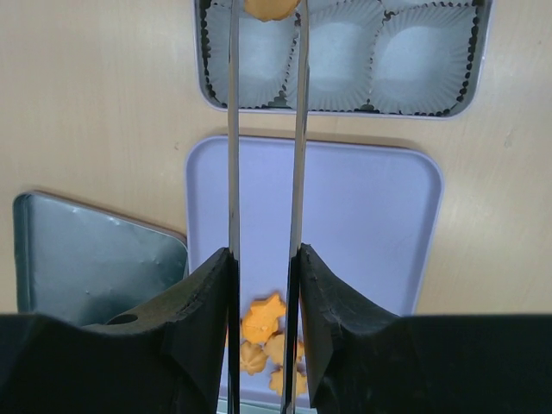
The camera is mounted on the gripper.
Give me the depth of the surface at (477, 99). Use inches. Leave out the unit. 10.3
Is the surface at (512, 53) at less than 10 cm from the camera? No.
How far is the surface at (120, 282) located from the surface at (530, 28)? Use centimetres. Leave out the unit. 42.6
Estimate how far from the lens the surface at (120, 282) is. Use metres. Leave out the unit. 0.365
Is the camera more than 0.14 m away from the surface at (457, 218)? Yes.
